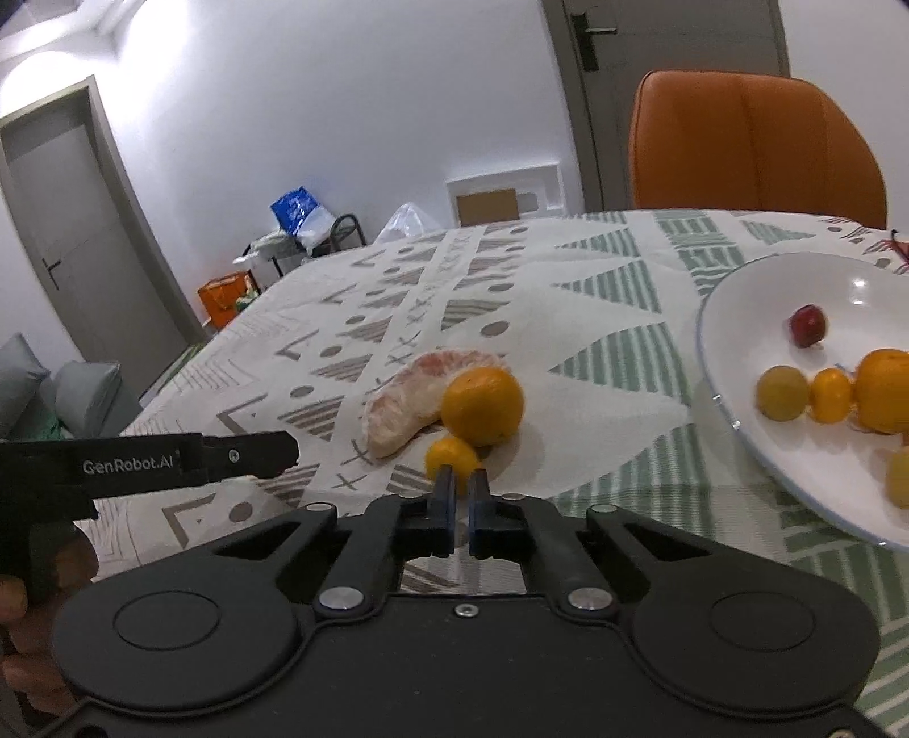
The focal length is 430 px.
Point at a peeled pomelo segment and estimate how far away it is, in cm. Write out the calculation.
Pixel: (407, 398)
Endpoints: (363, 438), (477, 350)
Size in pixels = √((477 - 363)² + (438 - 350)²) = 144 px
Physical size ≈ 7.9 cm
Distance from the camera = focal length × physical size / size in pixels = 430 × 7.9 / 144 = 23.6 cm
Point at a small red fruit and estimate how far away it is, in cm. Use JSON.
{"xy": [808, 325], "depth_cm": 17.2}
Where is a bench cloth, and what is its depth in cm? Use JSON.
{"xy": [597, 364], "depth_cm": 22.1}
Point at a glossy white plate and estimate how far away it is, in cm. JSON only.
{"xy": [739, 296], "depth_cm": 19.1}
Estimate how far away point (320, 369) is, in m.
0.291
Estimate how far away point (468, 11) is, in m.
1.115
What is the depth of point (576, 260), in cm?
32.3
